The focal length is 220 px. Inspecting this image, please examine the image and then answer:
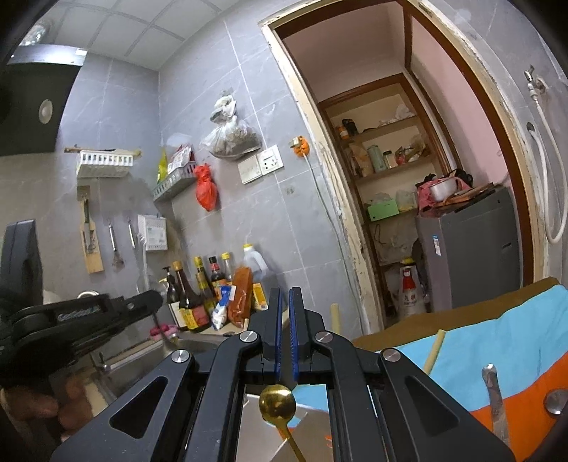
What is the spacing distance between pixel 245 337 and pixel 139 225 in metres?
0.932

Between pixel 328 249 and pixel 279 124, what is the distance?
45.8cm

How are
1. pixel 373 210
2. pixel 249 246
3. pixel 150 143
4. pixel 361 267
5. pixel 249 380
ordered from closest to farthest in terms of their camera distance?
pixel 249 380, pixel 361 267, pixel 249 246, pixel 150 143, pixel 373 210

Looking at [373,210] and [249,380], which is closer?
[249,380]

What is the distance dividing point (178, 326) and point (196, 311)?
13.8 centimetres

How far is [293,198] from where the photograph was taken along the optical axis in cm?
70.9

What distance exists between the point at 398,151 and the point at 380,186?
37.2 cm

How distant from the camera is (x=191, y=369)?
6.2 cm

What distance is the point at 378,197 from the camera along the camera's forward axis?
5.838 feet

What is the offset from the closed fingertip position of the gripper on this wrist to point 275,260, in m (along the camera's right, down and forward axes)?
(-0.022, 0.044, 0.637)

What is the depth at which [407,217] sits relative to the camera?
1.651m

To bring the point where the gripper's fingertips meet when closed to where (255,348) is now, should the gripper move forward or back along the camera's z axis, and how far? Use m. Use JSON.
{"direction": "back", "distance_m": 0.052}

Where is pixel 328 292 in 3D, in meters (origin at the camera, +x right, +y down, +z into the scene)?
(0.154, 0.182, 0.697)

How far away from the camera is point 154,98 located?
0.971 meters

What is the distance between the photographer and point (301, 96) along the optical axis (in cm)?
65.2

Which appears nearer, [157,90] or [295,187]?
[295,187]

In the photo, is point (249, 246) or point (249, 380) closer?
point (249, 380)

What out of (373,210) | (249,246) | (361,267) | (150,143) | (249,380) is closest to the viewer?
(249,380)

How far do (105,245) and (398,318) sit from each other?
76.89 inches

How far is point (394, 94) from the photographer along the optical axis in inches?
61.66

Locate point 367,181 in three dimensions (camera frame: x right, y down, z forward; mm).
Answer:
(773, -506, 1822)

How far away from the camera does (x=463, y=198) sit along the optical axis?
79.8cm

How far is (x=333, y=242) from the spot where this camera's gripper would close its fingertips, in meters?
0.565

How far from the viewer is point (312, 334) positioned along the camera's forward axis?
0.084 m

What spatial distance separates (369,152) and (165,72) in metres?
1.770

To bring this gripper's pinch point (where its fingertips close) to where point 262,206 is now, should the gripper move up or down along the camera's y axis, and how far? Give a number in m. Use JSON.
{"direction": "up", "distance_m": 0.145}

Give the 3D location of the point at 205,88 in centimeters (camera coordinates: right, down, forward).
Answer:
(-36.4, -71.6, 82.3)
